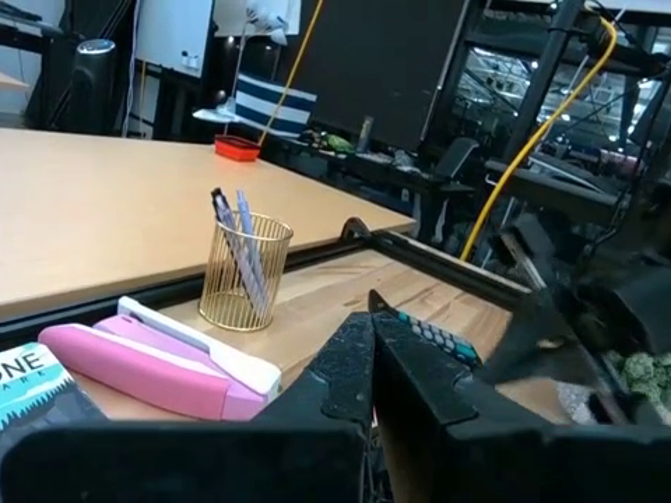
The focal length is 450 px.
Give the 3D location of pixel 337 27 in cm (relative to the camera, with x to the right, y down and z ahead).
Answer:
(1.4, -172.6, 349.2)

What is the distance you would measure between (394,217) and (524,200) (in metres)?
0.326

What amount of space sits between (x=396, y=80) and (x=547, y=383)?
10.990 feet

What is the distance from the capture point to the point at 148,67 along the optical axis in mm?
4694

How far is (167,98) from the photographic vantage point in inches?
185.61

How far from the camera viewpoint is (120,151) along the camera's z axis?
106.4 centimetres

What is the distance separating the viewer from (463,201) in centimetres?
301.0

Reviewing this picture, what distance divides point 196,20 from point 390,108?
2.293m

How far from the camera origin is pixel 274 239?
434mm

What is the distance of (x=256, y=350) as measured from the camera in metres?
0.419

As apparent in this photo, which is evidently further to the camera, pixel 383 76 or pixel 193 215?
pixel 383 76

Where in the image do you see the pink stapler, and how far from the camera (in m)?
[155,366], 0.310 m

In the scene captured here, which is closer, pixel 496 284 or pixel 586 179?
pixel 496 284

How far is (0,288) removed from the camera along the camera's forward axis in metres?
0.403

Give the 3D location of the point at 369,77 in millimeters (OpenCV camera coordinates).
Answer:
(262, -1343, 3515)

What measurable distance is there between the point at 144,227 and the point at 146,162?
17.44 inches

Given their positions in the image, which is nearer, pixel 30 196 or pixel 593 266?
pixel 593 266

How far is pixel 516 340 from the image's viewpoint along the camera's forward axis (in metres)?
0.322
